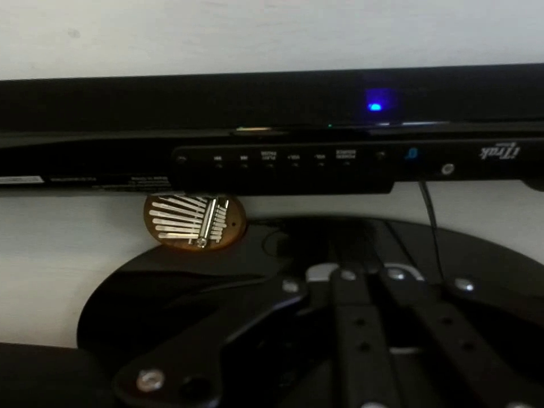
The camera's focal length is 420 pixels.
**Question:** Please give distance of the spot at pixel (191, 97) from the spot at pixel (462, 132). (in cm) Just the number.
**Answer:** 14.2

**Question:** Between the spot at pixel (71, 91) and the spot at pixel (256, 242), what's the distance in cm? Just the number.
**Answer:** 15.3

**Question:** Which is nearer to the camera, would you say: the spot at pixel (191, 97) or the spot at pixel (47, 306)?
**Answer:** spot at pixel (191, 97)

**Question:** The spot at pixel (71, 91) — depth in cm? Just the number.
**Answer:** 24.4

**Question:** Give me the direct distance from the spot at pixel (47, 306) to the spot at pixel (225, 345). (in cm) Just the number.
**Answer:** 29.8

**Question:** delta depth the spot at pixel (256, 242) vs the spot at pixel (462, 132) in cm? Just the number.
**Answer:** 9.9

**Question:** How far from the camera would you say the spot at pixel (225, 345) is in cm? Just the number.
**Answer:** 9.6

